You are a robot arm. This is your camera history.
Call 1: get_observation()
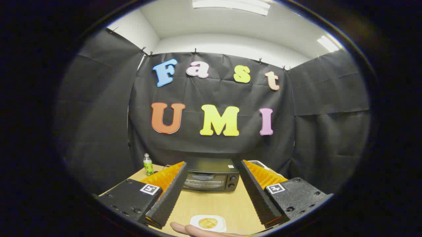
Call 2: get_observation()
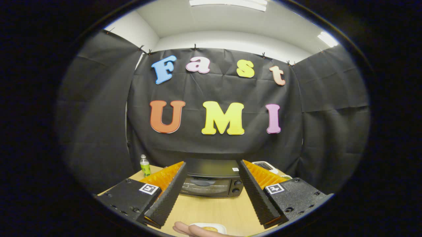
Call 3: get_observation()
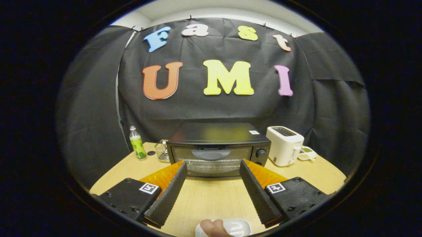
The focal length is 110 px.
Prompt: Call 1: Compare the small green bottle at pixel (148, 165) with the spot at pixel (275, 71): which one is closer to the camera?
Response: small green bottle at pixel (148, 165)

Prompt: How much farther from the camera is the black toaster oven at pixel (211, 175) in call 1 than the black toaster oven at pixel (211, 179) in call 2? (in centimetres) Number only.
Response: 7.6

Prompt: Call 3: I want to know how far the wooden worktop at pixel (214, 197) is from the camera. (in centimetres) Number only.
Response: 26.6

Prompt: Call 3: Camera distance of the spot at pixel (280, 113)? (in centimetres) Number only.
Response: 71.6

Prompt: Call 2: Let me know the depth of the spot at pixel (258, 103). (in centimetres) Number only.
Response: 90.3

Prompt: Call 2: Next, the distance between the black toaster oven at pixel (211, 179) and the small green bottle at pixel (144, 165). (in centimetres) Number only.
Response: 41.5

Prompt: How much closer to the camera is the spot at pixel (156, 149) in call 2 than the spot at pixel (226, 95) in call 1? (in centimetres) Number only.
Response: 20.1

